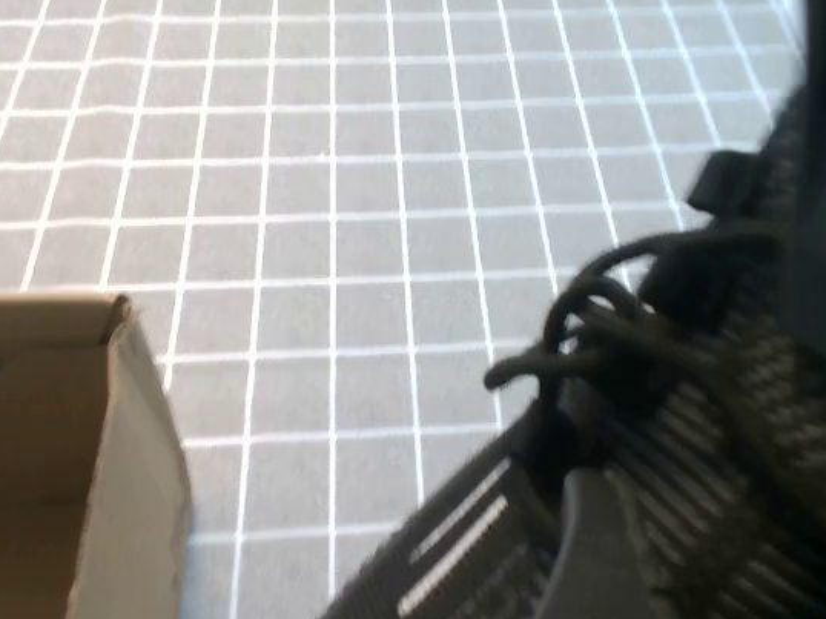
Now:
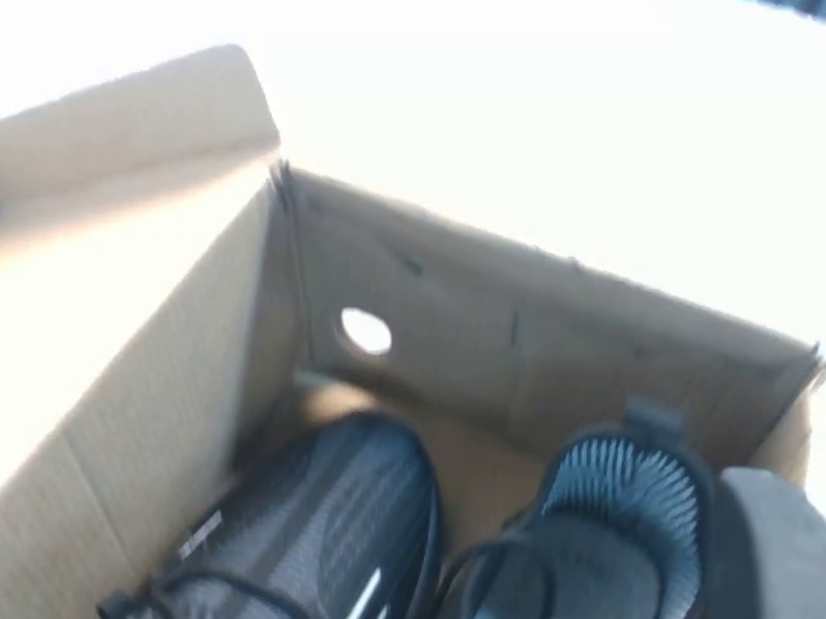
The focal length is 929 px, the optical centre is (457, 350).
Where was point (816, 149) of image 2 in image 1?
[316, 87]
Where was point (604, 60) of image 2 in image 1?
[87, 56]
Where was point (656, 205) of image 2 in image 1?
[170, 185]
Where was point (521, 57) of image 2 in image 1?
out of view
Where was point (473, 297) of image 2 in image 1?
out of view
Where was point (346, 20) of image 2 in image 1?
out of view
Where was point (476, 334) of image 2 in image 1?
out of view
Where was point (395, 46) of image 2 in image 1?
out of view
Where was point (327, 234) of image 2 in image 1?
out of view
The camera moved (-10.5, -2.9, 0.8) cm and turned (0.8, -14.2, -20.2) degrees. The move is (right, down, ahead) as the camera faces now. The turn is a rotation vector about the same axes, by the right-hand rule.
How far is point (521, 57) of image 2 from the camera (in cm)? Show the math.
Match in image 1: out of view, so can't triangulate
Depth by eye ≈ 62.3 cm
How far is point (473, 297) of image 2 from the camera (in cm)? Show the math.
Match in image 1: out of view, so can't triangulate
Depth by eye ≈ 34.6 cm
